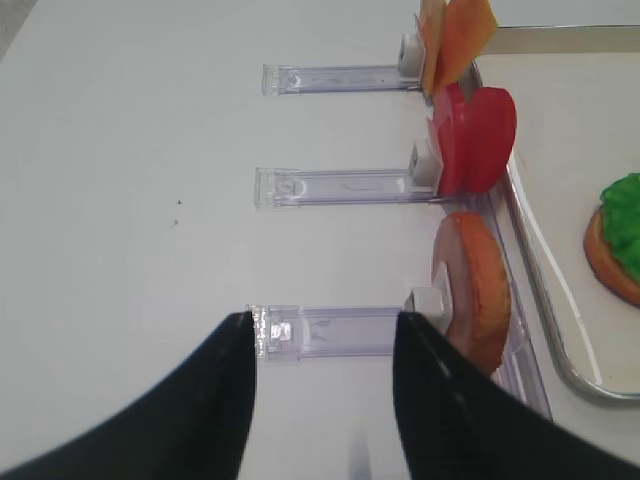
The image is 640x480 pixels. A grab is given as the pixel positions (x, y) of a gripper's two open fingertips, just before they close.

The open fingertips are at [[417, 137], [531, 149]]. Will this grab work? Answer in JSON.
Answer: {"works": true}

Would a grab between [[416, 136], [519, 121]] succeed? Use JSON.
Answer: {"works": true}

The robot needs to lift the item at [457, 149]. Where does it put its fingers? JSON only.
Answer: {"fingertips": [[418, 125], [525, 148]]}

